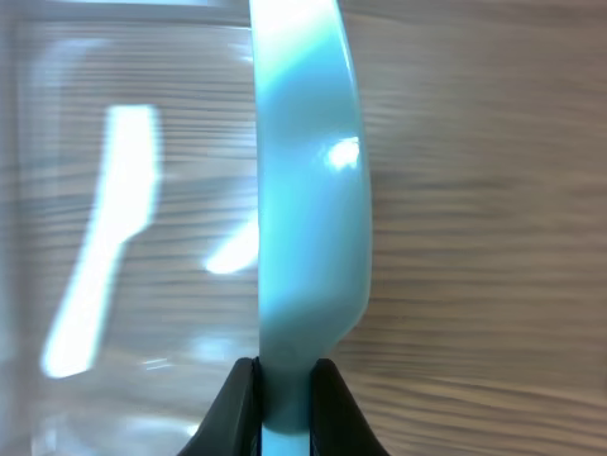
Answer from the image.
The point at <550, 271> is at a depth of 23.1 cm.
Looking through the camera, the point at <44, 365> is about 26.6 cm away.
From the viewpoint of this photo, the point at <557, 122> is 22.0 cm away.
